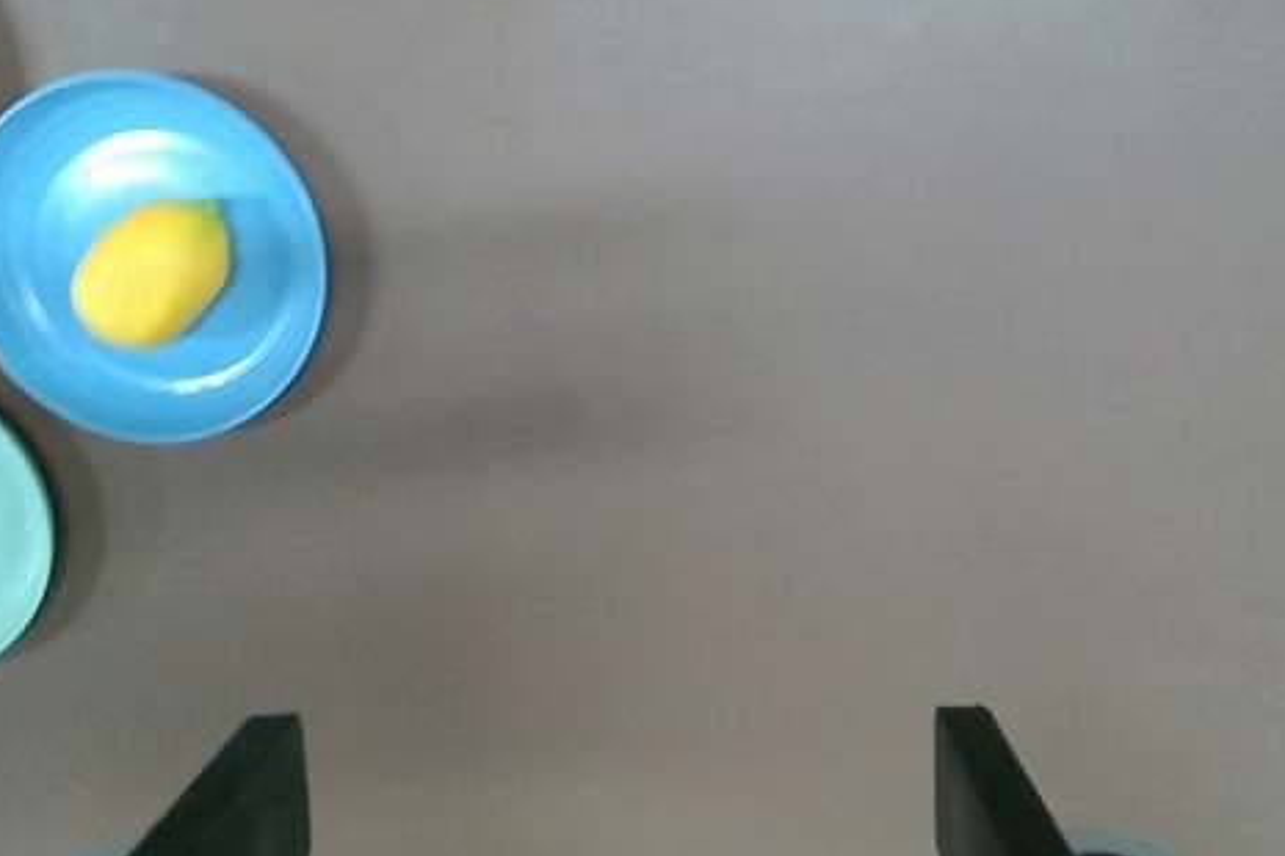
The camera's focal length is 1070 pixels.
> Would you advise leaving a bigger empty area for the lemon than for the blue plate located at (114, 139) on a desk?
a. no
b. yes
a.
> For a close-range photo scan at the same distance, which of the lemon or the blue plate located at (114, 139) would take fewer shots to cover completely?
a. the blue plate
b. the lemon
b.
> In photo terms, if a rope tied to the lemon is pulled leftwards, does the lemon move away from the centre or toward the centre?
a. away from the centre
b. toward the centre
a.
